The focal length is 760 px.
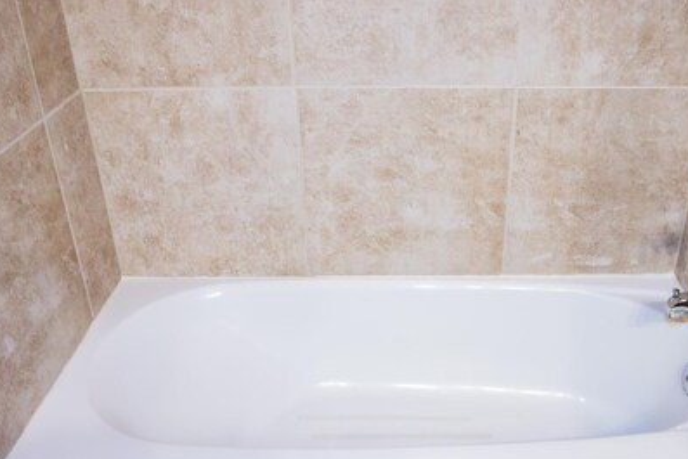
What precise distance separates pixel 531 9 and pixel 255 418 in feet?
3.81

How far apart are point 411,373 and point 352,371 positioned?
16 centimetres

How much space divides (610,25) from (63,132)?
3.89ft

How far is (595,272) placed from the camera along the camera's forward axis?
1.89 m

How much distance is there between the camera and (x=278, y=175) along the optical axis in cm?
182

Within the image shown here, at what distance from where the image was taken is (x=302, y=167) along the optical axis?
1.81 meters

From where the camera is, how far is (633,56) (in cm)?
164

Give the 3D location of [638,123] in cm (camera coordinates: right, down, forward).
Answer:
(68, -24, 171)

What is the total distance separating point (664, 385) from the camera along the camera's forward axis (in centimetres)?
172

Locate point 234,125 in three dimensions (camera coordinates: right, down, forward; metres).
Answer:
(-0.25, -0.23, 1.77)

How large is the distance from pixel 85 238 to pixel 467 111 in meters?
0.91

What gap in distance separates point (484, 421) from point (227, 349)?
68 centimetres

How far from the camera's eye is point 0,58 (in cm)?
144

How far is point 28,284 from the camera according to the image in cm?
151

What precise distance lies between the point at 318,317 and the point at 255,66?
0.64m

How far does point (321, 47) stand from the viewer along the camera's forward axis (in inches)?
66.3

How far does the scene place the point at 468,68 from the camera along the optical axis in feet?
5.53

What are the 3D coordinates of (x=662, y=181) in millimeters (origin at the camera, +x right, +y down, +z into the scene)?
(764, -117, 1770)
